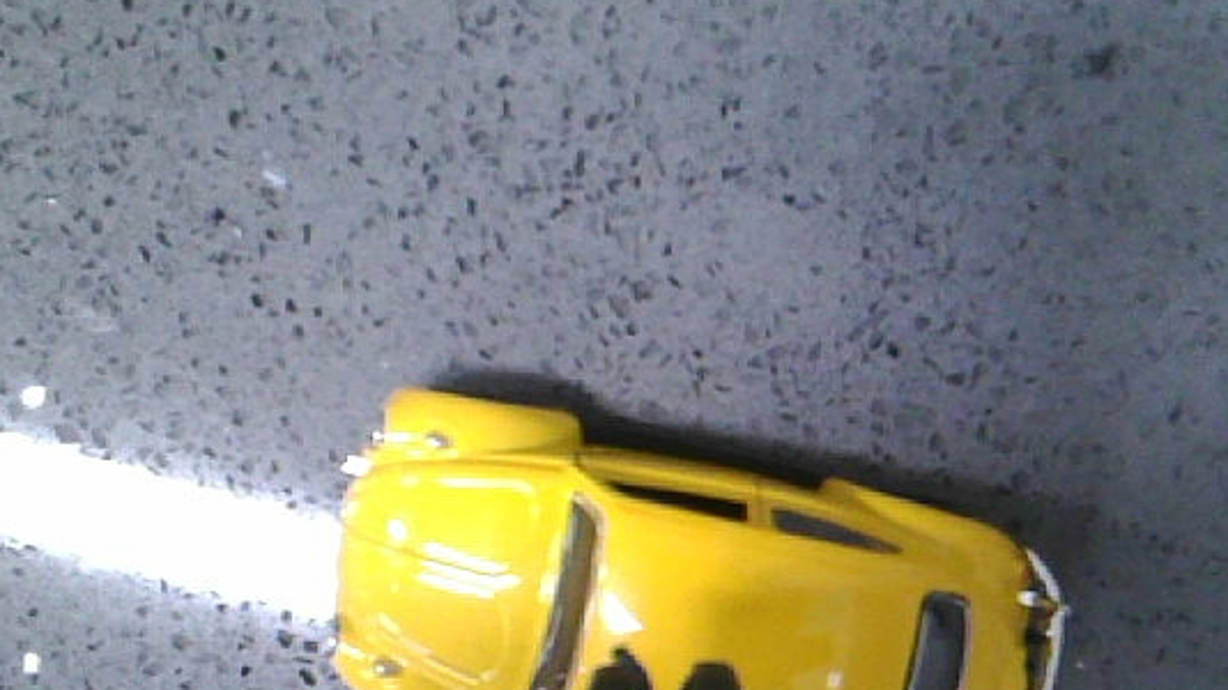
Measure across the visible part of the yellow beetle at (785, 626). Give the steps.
Physical size: about 10.6 cm
Opposite edges: (343, 530), (1051, 684)
Size in the image = sqrt((1051 - 343)^2 + (684 - 530)^2) = 725 px
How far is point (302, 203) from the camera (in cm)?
18.1
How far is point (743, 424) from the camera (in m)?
0.18
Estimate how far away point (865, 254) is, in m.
0.18
